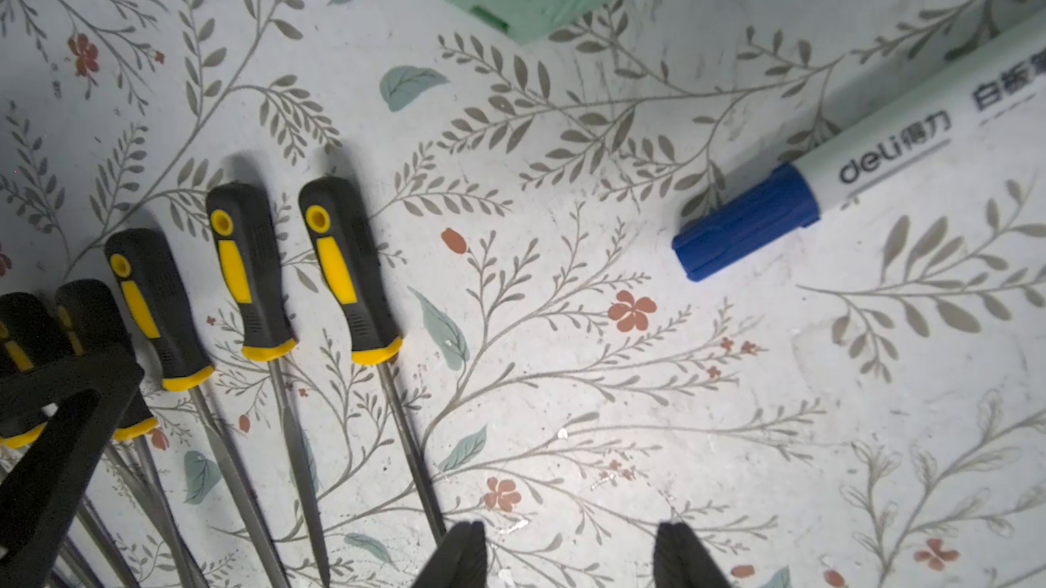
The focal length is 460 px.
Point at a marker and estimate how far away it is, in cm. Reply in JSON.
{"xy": [1016, 70], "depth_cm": 10.4}
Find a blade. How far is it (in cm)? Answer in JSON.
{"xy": [295, 444], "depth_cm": 19.6}
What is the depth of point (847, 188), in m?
0.12
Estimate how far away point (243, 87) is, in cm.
16.1
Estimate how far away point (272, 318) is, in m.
0.18
